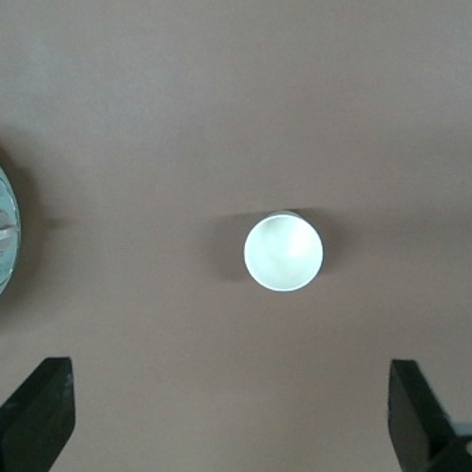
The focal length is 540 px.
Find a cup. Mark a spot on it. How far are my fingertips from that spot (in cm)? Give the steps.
Where the fingertips would meet: at (230, 388), depth ≈ 16.4 cm
Cup: at (283, 248), depth ≈ 56.3 cm
Ahead = object depth - fingertip depth = 56.3 - 16.4 = 39.9 cm
Right of the fingertips ≈ 3.0 cm
Down from the fingertips ≈ 0.3 cm
Distance = sqrt(ahead^2 + right^2 + down^2) = sqrt(39.9^2 + 3.0^2 + 0.3^2) = 40.0 cm
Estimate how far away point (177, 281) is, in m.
0.62
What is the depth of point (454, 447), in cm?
10.7
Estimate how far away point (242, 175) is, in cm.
60.3
